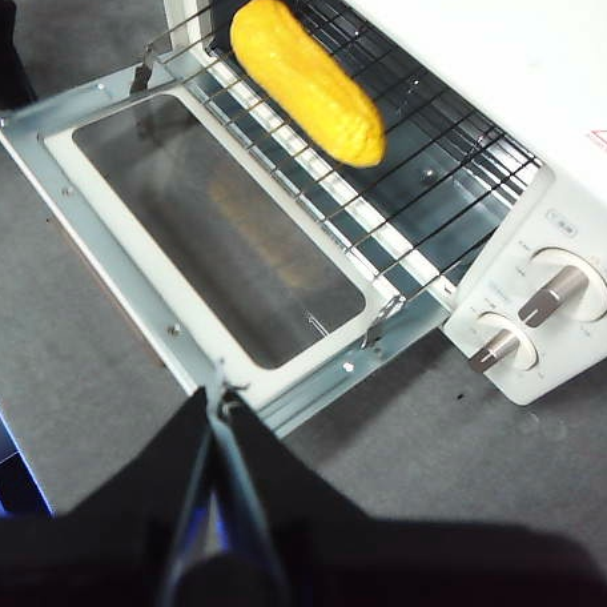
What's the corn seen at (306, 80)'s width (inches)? 1.6 inches
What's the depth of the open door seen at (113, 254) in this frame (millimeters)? 346 millimeters
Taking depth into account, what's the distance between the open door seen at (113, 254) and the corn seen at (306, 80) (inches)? 6.0 inches
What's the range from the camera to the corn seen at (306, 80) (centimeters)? 35.2 centimeters
